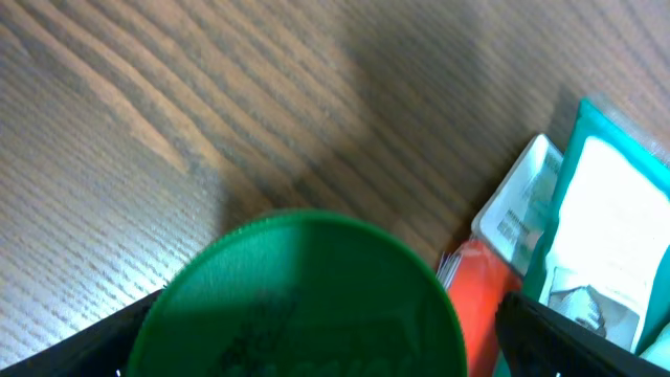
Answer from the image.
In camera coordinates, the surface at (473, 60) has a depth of 19 cm.
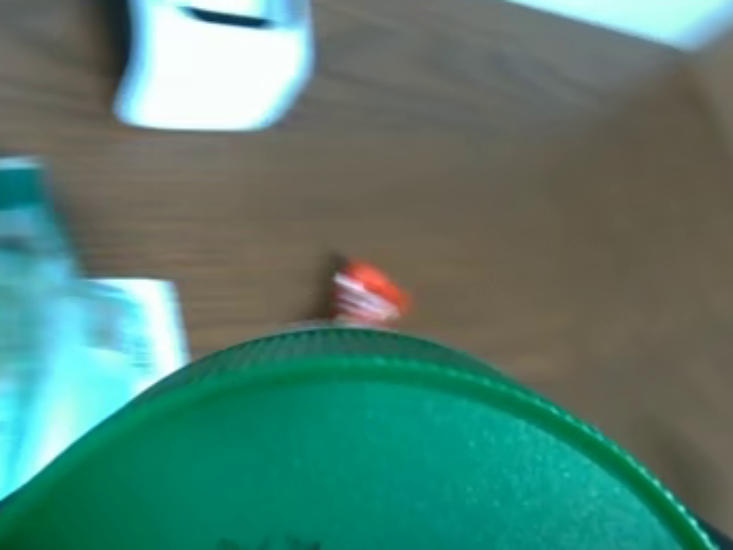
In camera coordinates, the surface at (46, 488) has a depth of 6 cm.
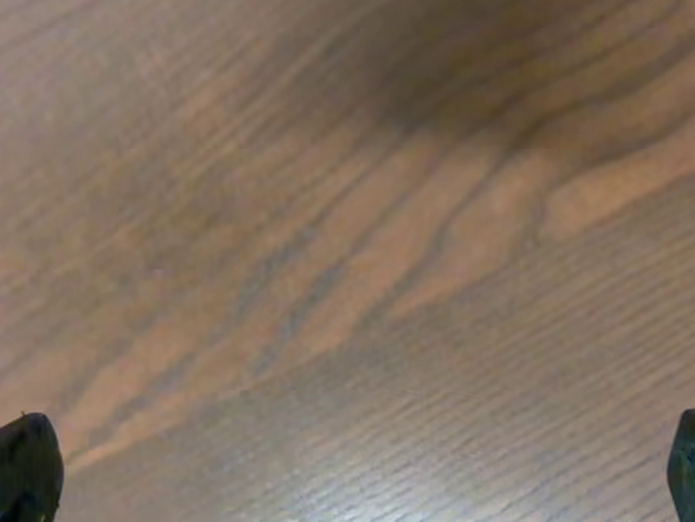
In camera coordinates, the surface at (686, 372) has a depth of 22 cm.
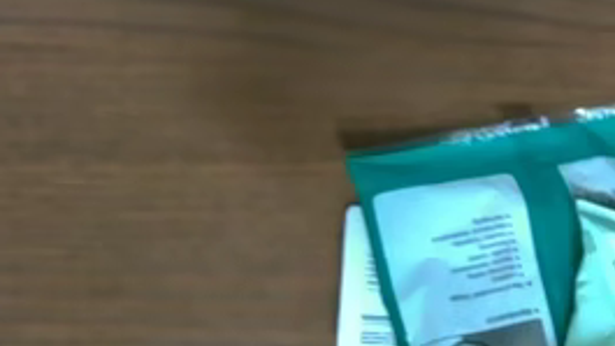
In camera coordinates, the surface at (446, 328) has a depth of 31 cm.
